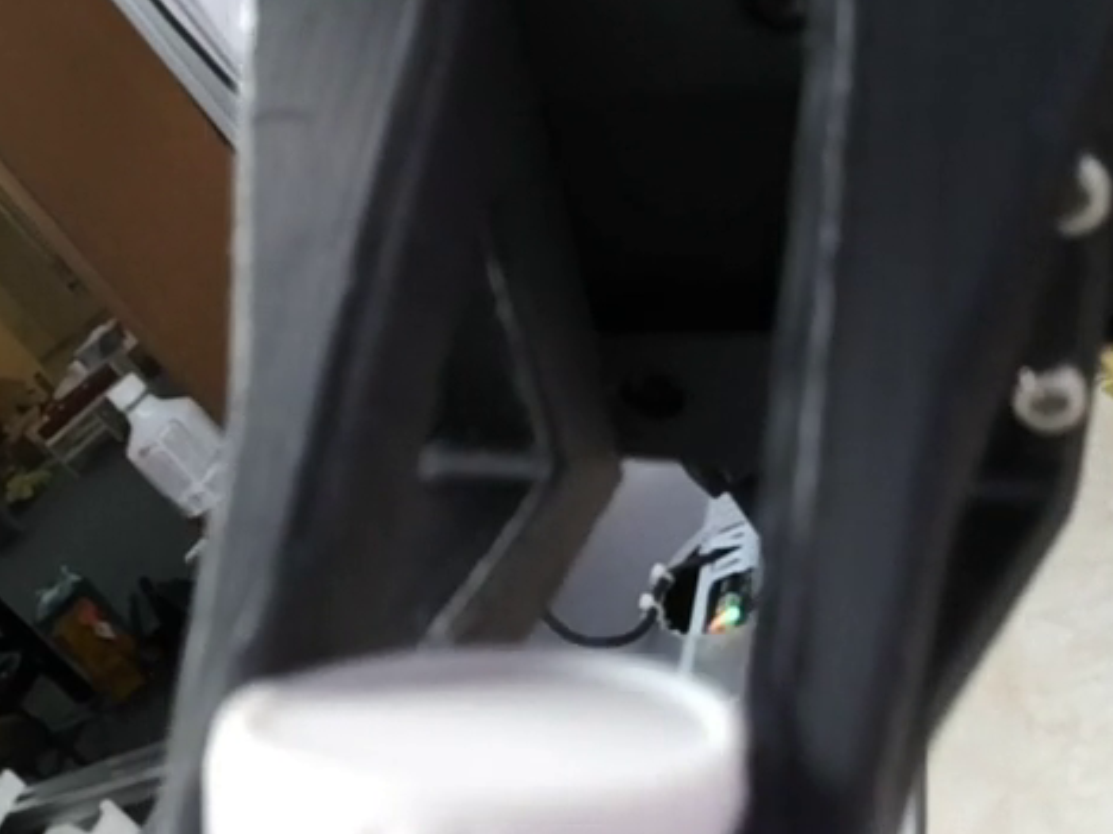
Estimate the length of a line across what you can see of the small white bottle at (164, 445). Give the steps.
Real span ≈ 7.3 cm
Edge pixels: (138, 469), (203, 410)
Span in pixels = √((203 - 138)² + (469 - 410)²) = 88 px
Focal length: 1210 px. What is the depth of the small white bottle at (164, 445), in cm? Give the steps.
Distance from the camera = focal length × real span / span in pixels = 1210 × 7.3 / 88 = 100.4 cm
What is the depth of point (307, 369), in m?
0.081
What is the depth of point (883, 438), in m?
0.064
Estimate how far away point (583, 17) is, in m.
0.098
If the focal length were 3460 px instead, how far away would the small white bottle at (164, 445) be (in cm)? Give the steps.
Distance from the camera = focal length × real span / span in pixels = 3460 × 7.3 / 88 = 287.0 cm
